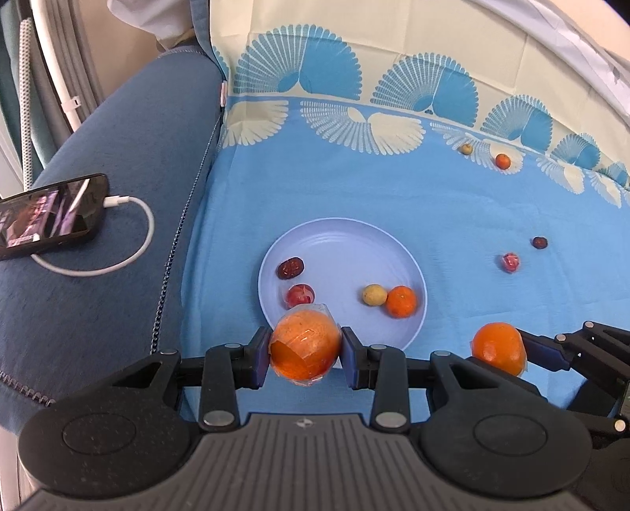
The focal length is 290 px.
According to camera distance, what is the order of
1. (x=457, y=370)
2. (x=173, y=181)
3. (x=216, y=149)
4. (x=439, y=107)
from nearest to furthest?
(x=457, y=370) < (x=173, y=181) < (x=216, y=149) < (x=439, y=107)

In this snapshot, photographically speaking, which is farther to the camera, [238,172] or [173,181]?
[238,172]

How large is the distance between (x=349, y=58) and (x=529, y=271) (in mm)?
529

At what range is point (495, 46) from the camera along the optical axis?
0.43 metres

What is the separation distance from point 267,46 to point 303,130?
0.639 feet

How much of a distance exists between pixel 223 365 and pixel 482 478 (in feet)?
0.25

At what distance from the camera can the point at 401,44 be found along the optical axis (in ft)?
1.51

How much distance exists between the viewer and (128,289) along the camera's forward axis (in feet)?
0.74

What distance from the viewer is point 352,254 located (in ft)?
1.24

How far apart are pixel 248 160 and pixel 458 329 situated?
428mm

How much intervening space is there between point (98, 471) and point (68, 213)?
0.23m

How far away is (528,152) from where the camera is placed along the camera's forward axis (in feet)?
1.95

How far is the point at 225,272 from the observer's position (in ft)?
1.16

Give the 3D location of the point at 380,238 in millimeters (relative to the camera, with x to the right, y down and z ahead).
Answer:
(98, -32, 381)

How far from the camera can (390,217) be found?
43.2cm

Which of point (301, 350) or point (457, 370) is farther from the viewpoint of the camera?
point (301, 350)

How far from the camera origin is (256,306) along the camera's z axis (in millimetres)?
331

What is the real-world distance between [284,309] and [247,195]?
19.8cm

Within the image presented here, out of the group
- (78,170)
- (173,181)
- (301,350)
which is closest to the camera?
(301,350)

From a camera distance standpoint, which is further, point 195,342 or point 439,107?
point 439,107

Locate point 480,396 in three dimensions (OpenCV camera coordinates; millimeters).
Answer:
(46, 36, 62)

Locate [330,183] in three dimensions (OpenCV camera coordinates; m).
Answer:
(0.039, -0.129, 0.466)

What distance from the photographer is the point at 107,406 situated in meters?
0.06
